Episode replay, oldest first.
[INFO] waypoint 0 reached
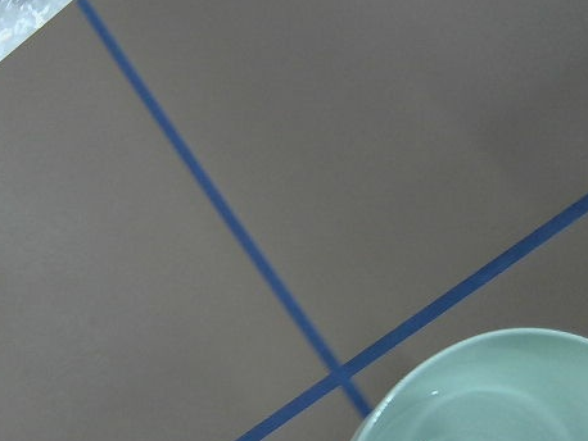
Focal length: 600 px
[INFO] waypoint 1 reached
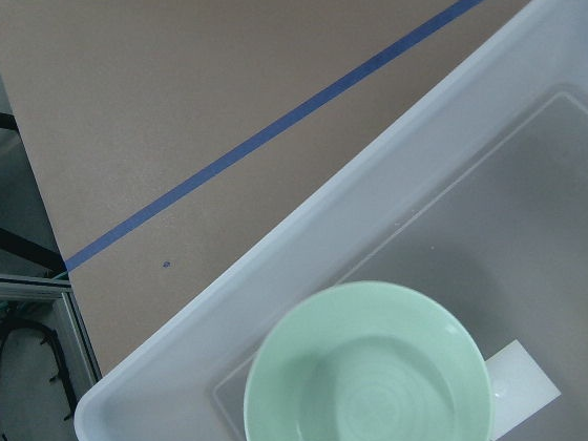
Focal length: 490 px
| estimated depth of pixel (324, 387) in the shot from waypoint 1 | 267 mm |
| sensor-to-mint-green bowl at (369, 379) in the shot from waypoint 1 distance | 267 mm |
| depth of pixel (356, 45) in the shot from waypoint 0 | 453 mm |
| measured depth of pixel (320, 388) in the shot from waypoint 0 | 414 mm |
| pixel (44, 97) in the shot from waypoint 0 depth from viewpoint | 516 mm |
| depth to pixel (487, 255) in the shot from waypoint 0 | 402 mm |
